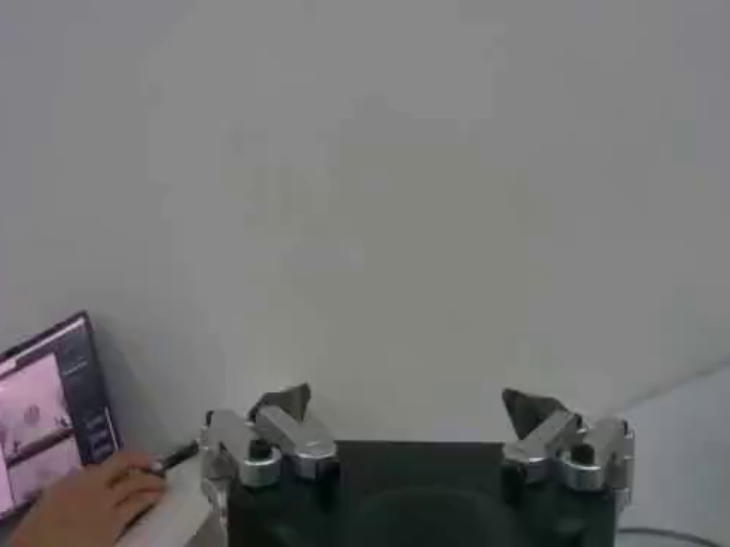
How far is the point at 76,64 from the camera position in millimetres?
646

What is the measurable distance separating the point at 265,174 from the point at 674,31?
1.655 ft

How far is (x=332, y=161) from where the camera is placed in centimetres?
61.6

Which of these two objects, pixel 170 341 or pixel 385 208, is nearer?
pixel 385 208

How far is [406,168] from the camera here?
604 millimetres

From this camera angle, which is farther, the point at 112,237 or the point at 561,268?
the point at 112,237

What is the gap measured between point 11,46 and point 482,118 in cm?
61.8

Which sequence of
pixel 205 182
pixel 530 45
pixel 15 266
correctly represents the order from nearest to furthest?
pixel 530 45, pixel 205 182, pixel 15 266

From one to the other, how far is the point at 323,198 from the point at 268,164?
8.3 centimetres

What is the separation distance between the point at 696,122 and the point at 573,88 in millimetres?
145

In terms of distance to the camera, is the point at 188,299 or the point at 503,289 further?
the point at 188,299

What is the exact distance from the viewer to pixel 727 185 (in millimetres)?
551

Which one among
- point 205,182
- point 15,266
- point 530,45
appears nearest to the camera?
point 530,45

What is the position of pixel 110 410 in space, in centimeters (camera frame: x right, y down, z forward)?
(-35.3, 19.1, 69.1)

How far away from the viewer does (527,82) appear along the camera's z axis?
1.851 ft

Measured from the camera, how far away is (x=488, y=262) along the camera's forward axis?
0.61 metres

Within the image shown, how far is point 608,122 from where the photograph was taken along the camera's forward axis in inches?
21.99

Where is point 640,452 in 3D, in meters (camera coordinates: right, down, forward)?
(0.303, 0.197, 0.524)

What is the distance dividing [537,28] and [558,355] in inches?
15.60

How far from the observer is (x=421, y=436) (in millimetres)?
679

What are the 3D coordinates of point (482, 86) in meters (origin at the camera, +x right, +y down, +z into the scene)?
(0.139, -0.220, 0.572)

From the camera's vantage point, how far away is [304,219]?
0.64 meters

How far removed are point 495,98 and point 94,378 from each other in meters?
0.65
